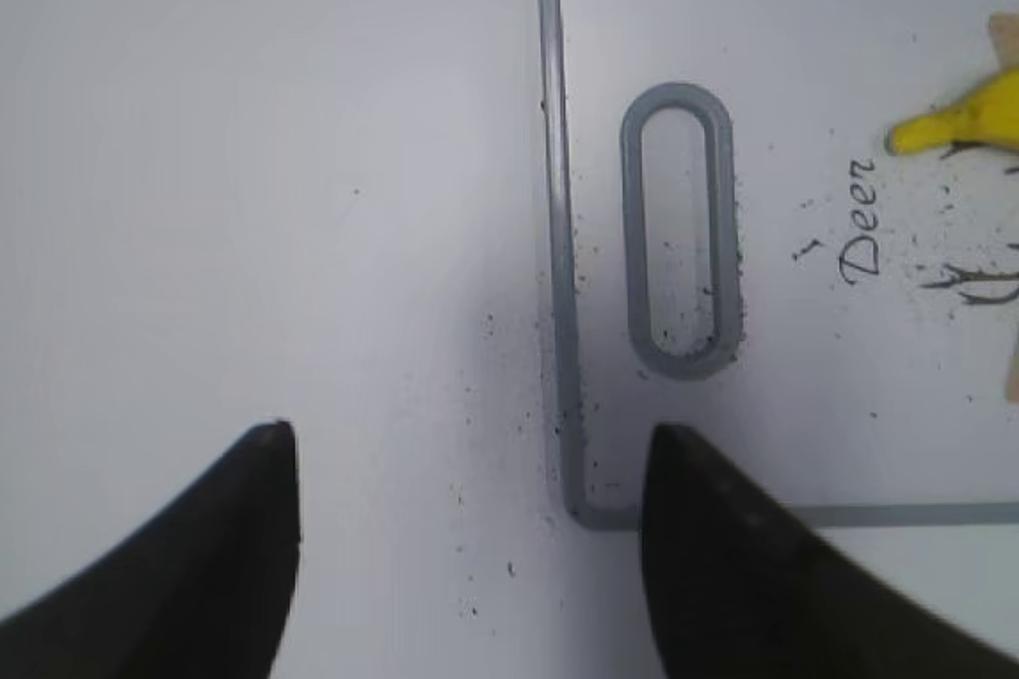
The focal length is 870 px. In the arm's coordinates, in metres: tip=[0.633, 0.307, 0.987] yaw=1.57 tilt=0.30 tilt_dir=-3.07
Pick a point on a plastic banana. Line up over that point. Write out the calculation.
Plastic banana: pixel (986, 116)
Going straight down, the gripper lands at: (476, 312)
Offset right in the image ≈ 0.169 m
Offset up in the image ≈ 0.071 m
Image right, in the arm's axes = (cos(yaw), sin(yaw)) = (cos(1.57), sin(1.57)) = (0.001, 1.000)
Image up, in the arm's axes = (-sin(yaw), cos(yaw)) = (-1.000, 0.001)
Move = offset right * image right + offset up * image up = 0.169 * (0.001, 1.000) + 0.071 * (-1.000, 0.001) = (-0.071, 0.169) m
Goal = tip + move = (0.633, 0.307) + (-0.071, 0.169) = (0.562, 0.476) m
Length of the move = sqrt((-0.071)^2 + 0.169^2) = 0.183 m
Lined up already (within 0.02 m)? 0.183 >= 0.02, so no
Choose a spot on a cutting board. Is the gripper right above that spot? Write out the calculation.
Cutting board: pixel (854, 399)
Going straight down, the gripper lands at: (476, 312)
Offset right in the image ≈ 0.137 m
Offset up in the image ≈ -0.028 m
Image right, in the arm's axes = (cos(yaw), sin(yaw)) = (cos(1.57), sin(1.57)) = (0.001, 1.000)
Image up, in the arm's axes = (-sin(yaw), cos(yaw)) = (-1.000, 0.001)
Move = offset right * image right + offset up * image up = 0.137 * (0.001, 1.000) + (-0.028) * (-1.000, 0.001) = (0.028, 0.137) m
Goal = tip + move = (0.633, 0.307) + (0.028, 0.137) = (0.661, 0.444) m
Length of the move = sqrt(0.028^2 + 0.137^2) = 0.140 m
Lined up (within 0.02 m)? 0.140 >= 0.02, so no
